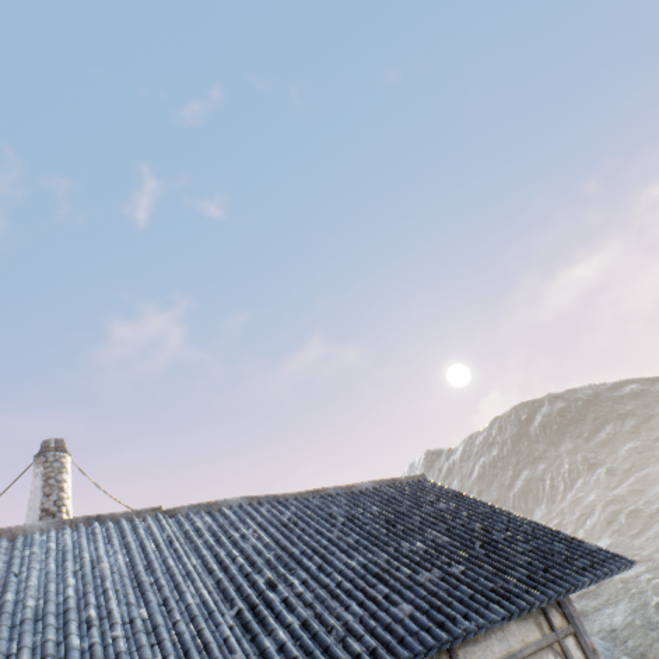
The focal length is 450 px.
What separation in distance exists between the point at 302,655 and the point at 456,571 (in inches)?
106

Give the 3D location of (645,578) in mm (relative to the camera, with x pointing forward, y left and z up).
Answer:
(36356, -26728, -21228)

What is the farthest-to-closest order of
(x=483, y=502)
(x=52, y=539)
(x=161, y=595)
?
(x=483, y=502)
(x=52, y=539)
(x=161, y=595)

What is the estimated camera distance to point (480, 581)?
5685mm

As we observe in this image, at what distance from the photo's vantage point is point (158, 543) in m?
6.26

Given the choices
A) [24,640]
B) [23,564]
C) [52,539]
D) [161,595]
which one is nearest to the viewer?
[24,640]

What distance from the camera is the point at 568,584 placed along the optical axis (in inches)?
227

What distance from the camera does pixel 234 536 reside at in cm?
668

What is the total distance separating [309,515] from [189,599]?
3077 mm

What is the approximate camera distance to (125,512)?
7.20 meters

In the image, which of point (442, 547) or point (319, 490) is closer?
point (442, 547)

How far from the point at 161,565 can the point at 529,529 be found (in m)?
5.93

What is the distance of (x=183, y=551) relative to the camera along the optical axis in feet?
20.2

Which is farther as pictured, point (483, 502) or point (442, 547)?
point (483, 502)

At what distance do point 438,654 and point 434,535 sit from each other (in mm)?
2265

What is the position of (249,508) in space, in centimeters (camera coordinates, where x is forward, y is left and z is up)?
(796, 142, -325)

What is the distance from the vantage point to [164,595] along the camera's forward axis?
499cm

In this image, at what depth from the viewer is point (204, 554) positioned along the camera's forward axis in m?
6.05

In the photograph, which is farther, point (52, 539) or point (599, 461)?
point (599, 461)

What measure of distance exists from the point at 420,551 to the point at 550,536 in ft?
8.13

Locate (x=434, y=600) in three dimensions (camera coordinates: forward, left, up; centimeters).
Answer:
(514, -124, -323)

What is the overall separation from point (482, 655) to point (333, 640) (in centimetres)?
207

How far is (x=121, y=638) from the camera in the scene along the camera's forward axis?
4212 millimetres
